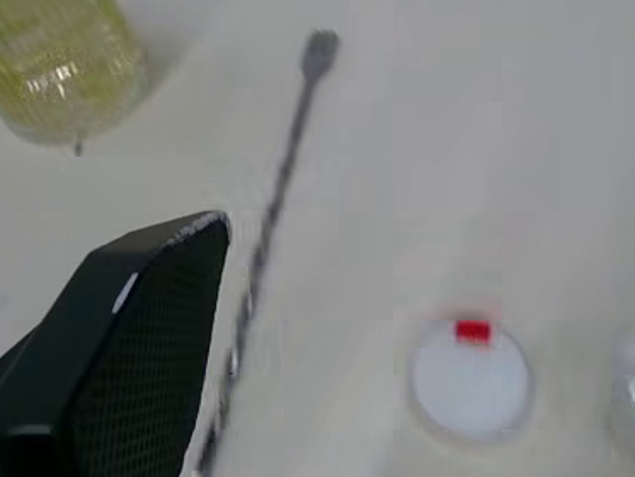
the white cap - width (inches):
1.5
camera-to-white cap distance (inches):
8.4
